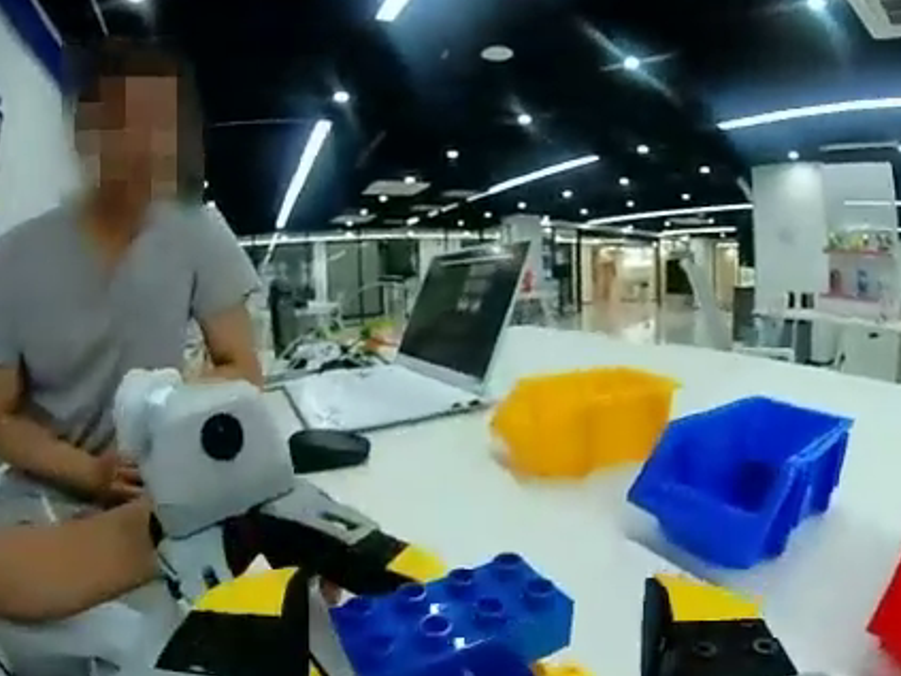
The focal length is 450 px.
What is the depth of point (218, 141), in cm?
362.1
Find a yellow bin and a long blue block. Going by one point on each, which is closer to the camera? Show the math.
Yellow bin: pixel (571, 423), depth ~ 39.0 cm
Long blue block: pixel (414, 630), depth ~ 10.7 cm
Compare the depths: 10.7 < 39.0
Closer: long blue block
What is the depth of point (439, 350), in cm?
76.0
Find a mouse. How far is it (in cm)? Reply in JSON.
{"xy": [316, 448], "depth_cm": 42.9}
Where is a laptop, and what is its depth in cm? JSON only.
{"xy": [437, 374], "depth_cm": 74.4}
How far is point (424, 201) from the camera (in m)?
5.223
